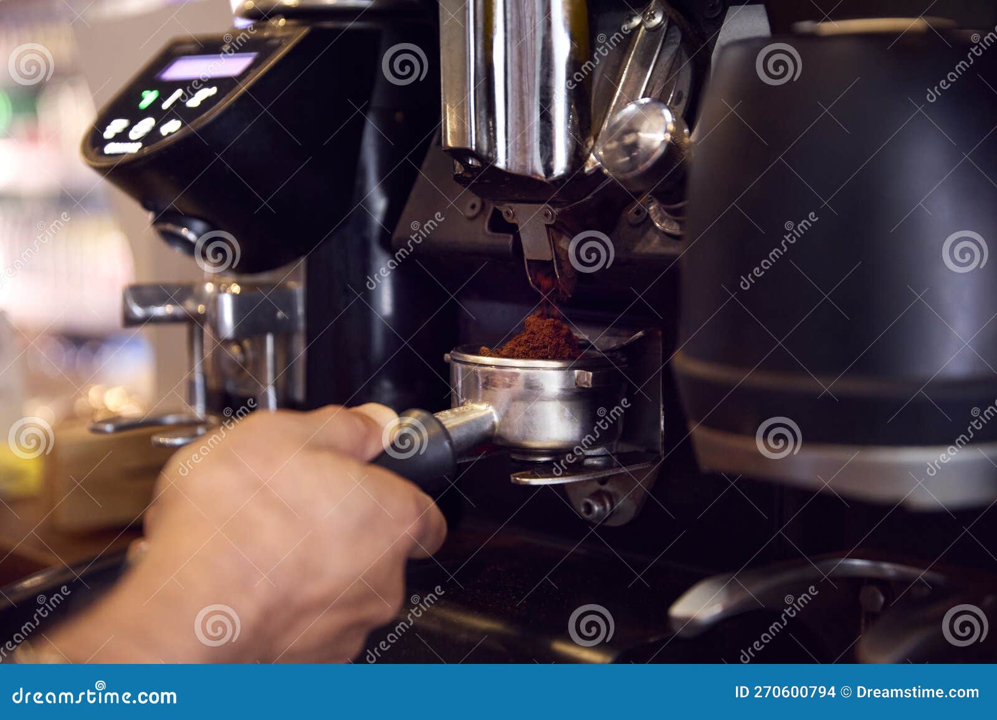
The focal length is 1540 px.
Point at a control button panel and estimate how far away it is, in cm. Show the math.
Position in the image: (179, 90)
Edges: (90, 144), (281, 36)
Size in pixels = √((281 − 90)² + (144 − 36)²) = 219 px
Real size ≈ 10.0 cm
Distance from the camera = focal length × real size ÷ size in pixels = 1540 × 10.0 ÷ 219 = 70.3 cm
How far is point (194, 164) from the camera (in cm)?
67.9
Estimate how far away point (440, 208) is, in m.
0.682
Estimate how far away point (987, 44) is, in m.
0.466
